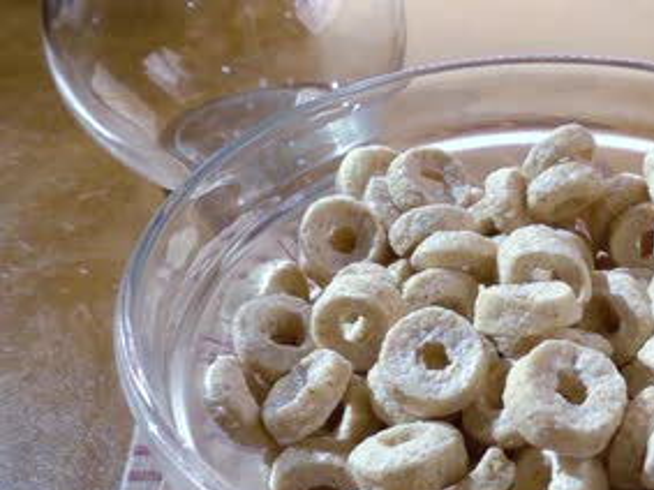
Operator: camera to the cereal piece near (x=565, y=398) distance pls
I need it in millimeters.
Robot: Its depth is about 288 mm.
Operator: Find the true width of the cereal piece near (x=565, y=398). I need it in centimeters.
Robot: 1.7 cm
